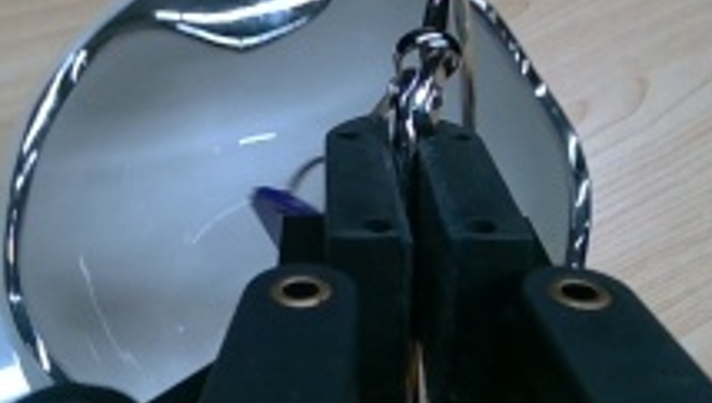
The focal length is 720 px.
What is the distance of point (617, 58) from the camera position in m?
0.31

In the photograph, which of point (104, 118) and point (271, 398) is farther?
point (104, 118)

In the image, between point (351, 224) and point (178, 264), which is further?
point (178, 264)

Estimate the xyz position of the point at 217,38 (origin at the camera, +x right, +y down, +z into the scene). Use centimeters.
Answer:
(-2.7, -3.2, 13.9)

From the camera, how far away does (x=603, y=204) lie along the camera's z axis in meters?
0.28

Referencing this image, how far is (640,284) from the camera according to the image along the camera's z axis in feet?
0.85

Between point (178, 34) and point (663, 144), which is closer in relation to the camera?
point (178, 34)

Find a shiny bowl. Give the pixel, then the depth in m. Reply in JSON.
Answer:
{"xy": [171, 188], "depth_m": 0.193}

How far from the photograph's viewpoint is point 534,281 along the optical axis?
0.08 m

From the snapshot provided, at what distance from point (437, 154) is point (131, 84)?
7.4 centimetres

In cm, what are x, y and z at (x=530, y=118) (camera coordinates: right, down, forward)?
(4.3, -2.1, 17.9)

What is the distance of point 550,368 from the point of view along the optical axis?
6.7 centimetres

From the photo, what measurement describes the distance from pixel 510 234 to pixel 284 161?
0.445ft

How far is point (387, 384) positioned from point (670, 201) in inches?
9.03

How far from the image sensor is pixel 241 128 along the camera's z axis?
0.20 metres

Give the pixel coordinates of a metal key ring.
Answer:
(430, 64)

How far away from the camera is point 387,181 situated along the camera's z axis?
93 mm

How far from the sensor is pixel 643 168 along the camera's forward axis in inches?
11.27

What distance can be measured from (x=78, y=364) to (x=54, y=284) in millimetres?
17
